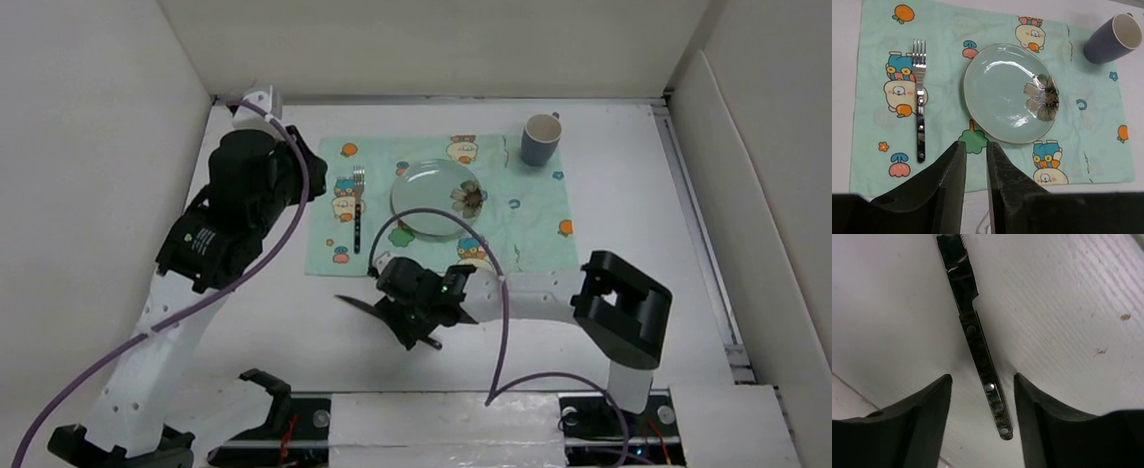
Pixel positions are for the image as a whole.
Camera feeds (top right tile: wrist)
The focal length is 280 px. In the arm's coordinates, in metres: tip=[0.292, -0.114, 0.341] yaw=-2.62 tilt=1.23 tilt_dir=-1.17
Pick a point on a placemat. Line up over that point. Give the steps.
Placemat: pixel (876, 32)
Where the gripper would land: (910, 188)
Offset right in the picture ≈ -0.081 m
Offset up in the picture ≈ 0.262 m
Picture right, in the arm's axes = (cos(yaw), sin(yaw)) = (cos(-2.62), sin(-2.62)) = (-0.867, -0.498)
Picture up, in the arm's axes = (-sin(yaw), cos(yaw)) = (0.498, -0.867)
Move = offset right × picture right + offset up × picture up = -0.081 × (-0.867, -0.498) + 0.262 × (0.498, -0.867) = (0.201, -0.187) m
New position = tip + move = (0.292, -0.114) + (0.201, -0.187) = (0.493, -0.301) m
Length of the move = √(0.201² + (-0.187)²) = 0.275 m
Already lined up (within 0.02 m)? 0.275 ≥ 0.02, so no
